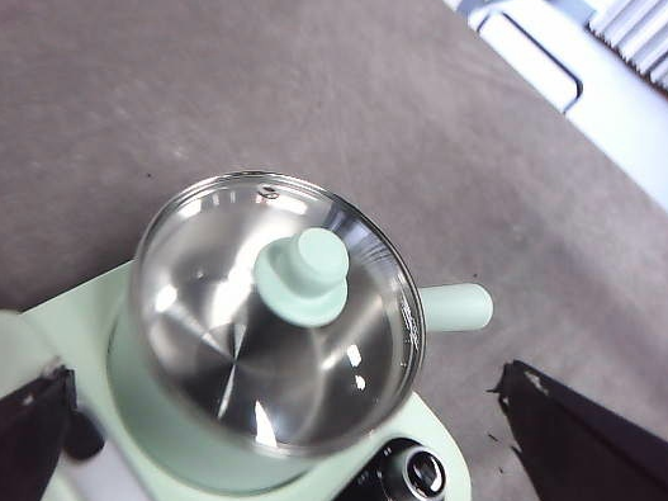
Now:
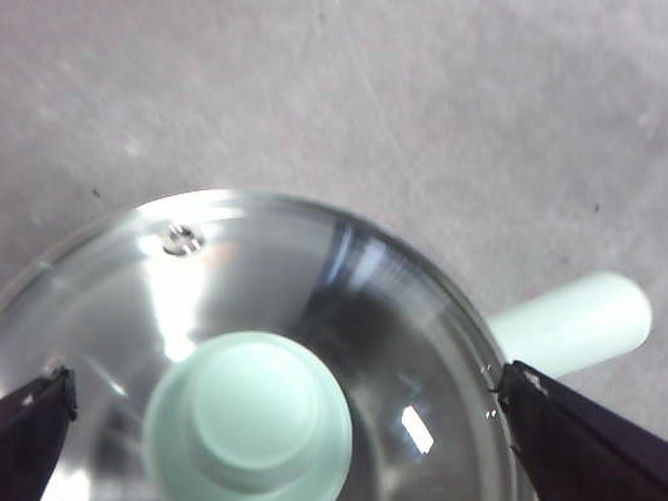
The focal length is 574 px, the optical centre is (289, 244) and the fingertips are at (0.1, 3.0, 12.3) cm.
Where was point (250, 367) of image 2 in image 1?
[321, 237]
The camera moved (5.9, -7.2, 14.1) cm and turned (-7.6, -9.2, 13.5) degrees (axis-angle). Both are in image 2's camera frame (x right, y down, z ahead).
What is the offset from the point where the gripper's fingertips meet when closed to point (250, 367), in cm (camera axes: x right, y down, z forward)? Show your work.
Same point in image 1: (321, 237)
Lens distortion: small
Without the rotation = (321, 237) rotated by (7.6, 9.2, -13.5) degrees = (403, 141)
Parallax in y = 141 − 367 = -226 px
Pixels from centre = 141 − 244 = -103 px
Depth = (focal length × move down − pixels from centre × move ahead) ÷ parallax = (574 × (-7.2) − (-103) × 14.1) ÷ (-226) = (-4132.8 − (-1452.3)) ÷ (-226) = -2680.5 ÷ (-226) = 11.9 cm
Right of the camera = (x − centre x) × depth ÷ focal length = (250 − 289) × 11.9 ÷ 574 = -0.8 cm
Down from the camera = (y − centre y) × depth ÷ focal length = (367 − 244) × 11.9 ÷ 574 = 2.6 cm
From the fingertips = (right, down, depth) − fingertips = (-0.8, 2.6, 11.9) − (0.1, 3.0, 12.3) = (-0.9, -0.4, -0.4) cm
Is that point where the fingertips would close? yes
